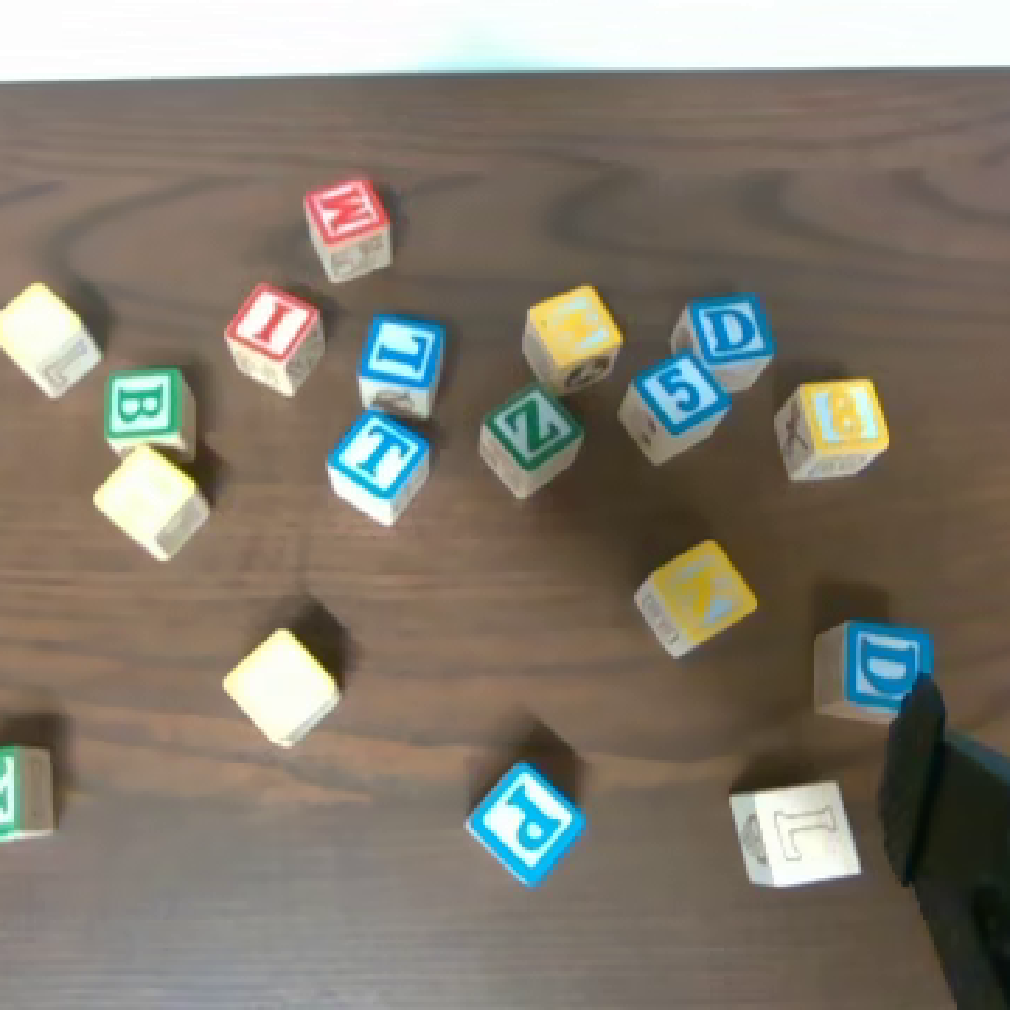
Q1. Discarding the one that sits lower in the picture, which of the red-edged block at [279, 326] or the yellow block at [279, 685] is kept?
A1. The red-edged block.

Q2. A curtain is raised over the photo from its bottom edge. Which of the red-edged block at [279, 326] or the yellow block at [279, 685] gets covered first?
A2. The yellow block.

